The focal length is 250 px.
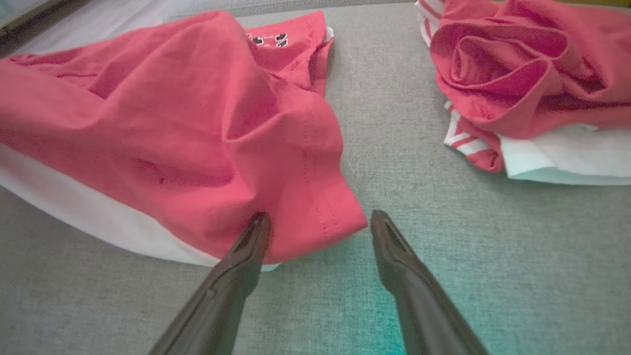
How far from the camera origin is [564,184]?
12.7cm

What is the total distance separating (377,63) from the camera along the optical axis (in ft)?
0.667

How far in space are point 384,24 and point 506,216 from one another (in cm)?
21.8

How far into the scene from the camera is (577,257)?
0.349 ft

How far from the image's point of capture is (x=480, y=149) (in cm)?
13.4

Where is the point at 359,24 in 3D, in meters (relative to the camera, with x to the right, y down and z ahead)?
(0.044, -0.153, 0.260)

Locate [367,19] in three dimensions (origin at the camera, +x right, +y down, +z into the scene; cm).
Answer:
(5.4, -16.3, 26.9)

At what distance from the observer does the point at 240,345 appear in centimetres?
10.0

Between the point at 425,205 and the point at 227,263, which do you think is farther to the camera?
the point at 425,205

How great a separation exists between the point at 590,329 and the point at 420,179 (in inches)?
3.73

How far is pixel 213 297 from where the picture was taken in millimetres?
67

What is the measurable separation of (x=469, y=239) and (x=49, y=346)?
0.696 feet

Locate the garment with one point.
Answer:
(195,123)

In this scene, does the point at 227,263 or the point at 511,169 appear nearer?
the point at 227,263

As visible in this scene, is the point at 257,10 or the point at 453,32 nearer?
the point at 453,32

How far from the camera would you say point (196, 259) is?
0.396ft

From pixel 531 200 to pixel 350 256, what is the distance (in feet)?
0.320

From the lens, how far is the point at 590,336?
89 millimetres
